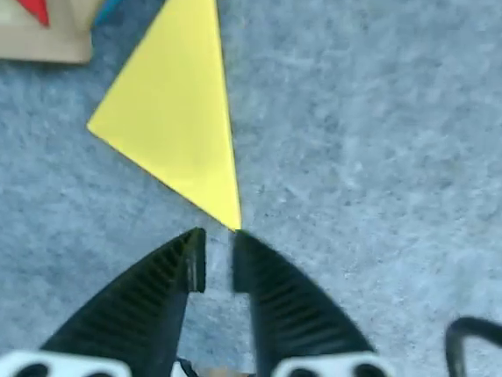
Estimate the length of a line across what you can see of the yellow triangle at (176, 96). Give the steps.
True span ≈ 4.4 cm
Edges: (99, 106), (225, 91)
Apparent span = sqrt((225 - 99)^2 + (106 - 91)^2) = 127 px
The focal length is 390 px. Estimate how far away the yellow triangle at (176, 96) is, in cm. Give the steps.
Depth = focal length * true span / apparent span = 390 * 4.4 / 127 = 13.5 cm
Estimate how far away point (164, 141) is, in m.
0.141
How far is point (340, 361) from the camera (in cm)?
7.9
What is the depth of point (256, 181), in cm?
15.6
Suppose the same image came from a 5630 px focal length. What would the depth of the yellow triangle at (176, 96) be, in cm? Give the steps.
Depth = focal length * true span / apparent span = 5630 * 4.4 / 127 = 195.1 cm
